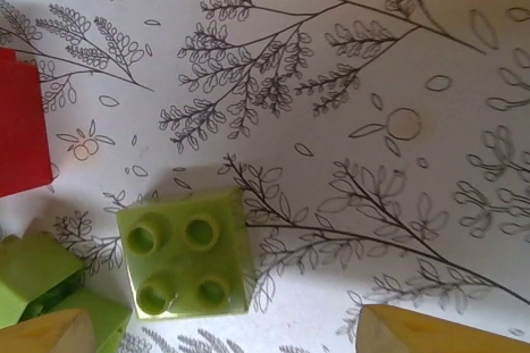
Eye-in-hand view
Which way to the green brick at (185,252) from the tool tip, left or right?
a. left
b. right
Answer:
a
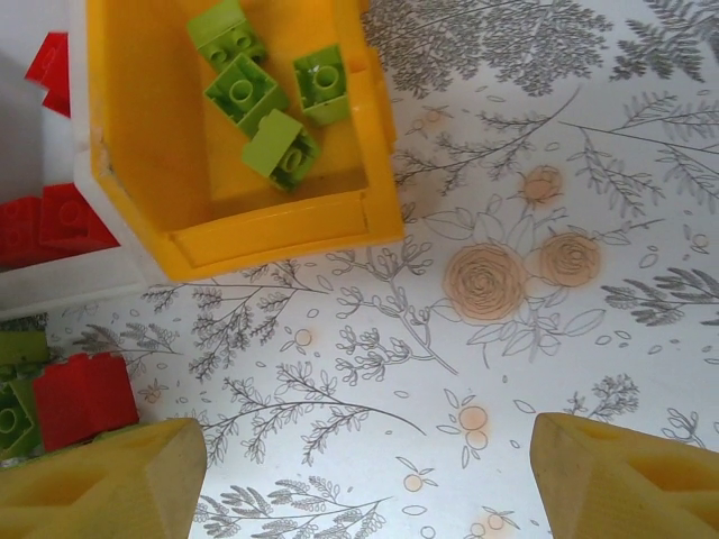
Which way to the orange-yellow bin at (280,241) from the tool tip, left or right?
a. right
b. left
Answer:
b
